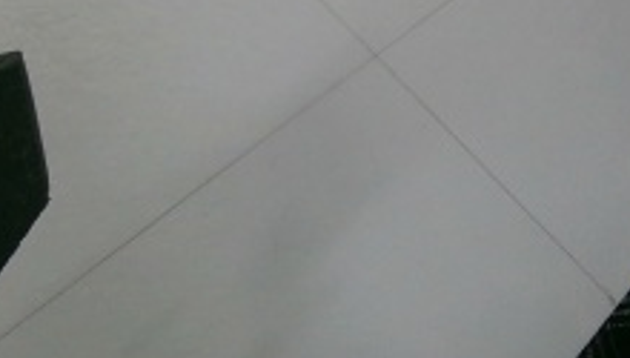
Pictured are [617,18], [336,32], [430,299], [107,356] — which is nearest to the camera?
[107,356]

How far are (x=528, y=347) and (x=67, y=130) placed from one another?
14.8cm

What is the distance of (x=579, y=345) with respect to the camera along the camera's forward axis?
0.610 ft

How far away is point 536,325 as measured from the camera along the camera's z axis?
186 mm

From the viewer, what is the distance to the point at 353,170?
0.193 metres

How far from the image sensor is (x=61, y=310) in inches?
6.47

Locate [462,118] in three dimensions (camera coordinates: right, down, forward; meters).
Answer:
(0.049, -0.020, 0.206)

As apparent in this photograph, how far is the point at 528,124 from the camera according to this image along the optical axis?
0.688 ft

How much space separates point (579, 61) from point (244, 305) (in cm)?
14.7

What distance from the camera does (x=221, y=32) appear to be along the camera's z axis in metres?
0.201

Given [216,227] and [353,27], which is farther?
[353,27]

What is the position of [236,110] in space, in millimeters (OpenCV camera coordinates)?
(-24, -22, 193)

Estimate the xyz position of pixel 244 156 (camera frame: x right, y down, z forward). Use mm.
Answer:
(-21, -7, 188)

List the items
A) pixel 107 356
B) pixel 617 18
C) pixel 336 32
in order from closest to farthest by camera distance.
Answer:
1. pixel 107 356
2. pixel 336 32
3. pixel 617 18

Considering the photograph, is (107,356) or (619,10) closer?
(107,356)

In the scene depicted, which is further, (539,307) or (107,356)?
(539,307)

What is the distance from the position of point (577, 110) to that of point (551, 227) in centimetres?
4.6

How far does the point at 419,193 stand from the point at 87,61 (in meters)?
0.111

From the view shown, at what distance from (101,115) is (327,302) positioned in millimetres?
86

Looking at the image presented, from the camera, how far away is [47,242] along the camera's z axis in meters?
0.170

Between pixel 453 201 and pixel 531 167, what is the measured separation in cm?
3.1

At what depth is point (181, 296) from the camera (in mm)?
171

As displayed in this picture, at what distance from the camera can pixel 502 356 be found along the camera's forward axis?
0.181 metres
